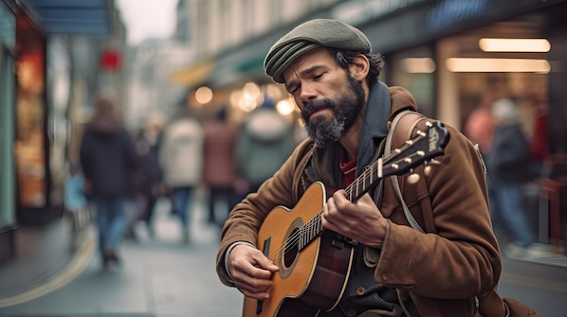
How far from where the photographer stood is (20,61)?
13518 mm

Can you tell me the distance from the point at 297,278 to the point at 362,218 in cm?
50

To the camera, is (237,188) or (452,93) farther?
(452,93)

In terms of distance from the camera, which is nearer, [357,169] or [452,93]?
[357,169]

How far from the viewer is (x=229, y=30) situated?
3044cm

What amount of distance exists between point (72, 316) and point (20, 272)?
2.54 metres

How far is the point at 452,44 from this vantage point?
498 inches

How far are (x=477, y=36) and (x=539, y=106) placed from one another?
1442mm

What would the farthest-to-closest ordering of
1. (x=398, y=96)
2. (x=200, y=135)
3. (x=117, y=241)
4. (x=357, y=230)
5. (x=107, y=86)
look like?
(x=107, y=86) > (x=200, y=135) > (x=117, y=241) > (x=398, y=96) > (x=357, y=230)

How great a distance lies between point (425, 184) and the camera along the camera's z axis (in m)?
2.59

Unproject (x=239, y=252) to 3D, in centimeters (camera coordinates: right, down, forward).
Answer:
(-15, 32, 321)

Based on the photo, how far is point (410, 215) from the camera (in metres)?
2.63

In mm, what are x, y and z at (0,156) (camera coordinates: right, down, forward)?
(-3243, -22, 10623)

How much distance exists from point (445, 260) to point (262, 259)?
84 centimetres

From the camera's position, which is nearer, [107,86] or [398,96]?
[398,96]

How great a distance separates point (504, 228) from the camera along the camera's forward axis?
11.3m

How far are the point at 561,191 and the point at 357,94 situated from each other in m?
7.61

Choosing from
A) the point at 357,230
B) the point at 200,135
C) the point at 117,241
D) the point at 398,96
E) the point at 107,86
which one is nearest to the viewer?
the point at 357,230

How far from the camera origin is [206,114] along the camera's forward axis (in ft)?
70.0

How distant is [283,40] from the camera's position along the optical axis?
2.92 meters

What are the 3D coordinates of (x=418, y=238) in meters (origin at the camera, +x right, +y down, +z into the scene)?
(0.36, 0.22, 2.50)

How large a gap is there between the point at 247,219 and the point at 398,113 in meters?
0.90

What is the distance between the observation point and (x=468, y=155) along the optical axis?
2607mm
